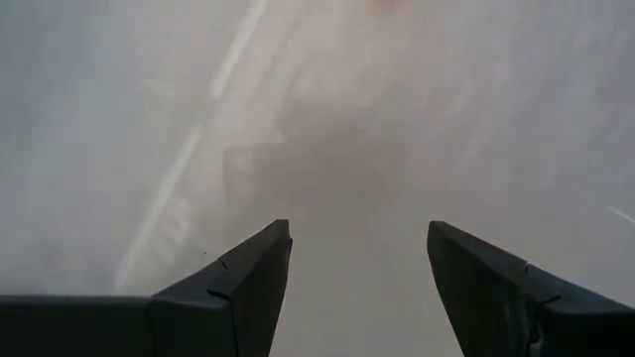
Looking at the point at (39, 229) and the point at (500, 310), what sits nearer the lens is the point at (500, 310).
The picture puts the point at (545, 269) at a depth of 19.9 centimetres.
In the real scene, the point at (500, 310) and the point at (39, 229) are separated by 21.9 centimetres, point to point.
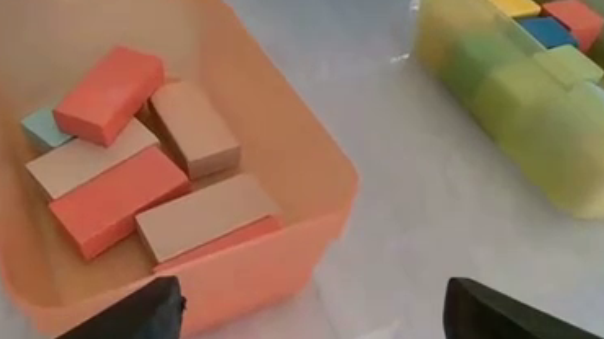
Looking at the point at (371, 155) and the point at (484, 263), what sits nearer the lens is the point at (484, 263).
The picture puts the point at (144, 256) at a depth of 23.6 centimetres.
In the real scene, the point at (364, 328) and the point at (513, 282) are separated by 7.9 centimetres, point to point.
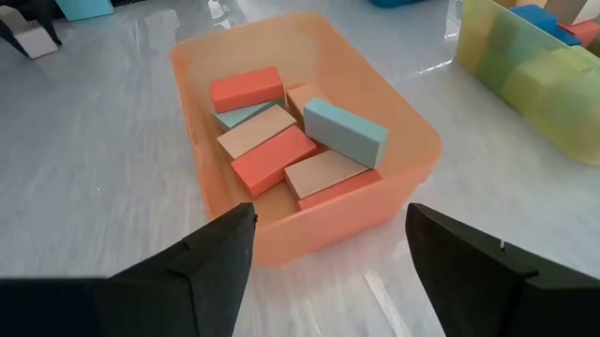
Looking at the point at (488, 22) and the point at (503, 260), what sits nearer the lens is the point at (503, 260).
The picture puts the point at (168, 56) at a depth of 35.5 centimetres.
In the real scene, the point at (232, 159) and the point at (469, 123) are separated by 19.9 centimetres, point to point.
